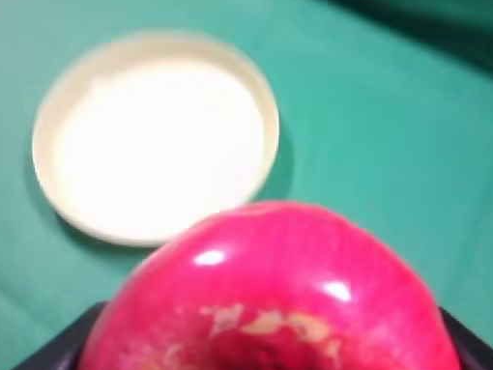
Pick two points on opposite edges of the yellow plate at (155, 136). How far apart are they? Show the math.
Physical size ≈ 19.0 cm
Edges: (41, 189), (265, 79)
Size in pixels = √((265 − 41)² + (189 − 79)²) = 250 px
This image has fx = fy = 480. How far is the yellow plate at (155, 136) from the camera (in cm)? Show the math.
Depth = focal length × physical size / size in pixels = 480 × 19.0 / 250 = 36.5 cm
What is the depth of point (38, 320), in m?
0.317
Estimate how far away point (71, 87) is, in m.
0.387
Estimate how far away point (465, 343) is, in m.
0.096
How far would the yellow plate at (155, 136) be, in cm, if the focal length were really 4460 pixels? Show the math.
Depth = focal length × physical size / size in pixels = 4460 × 19.0 / 250 = 339.0 cm
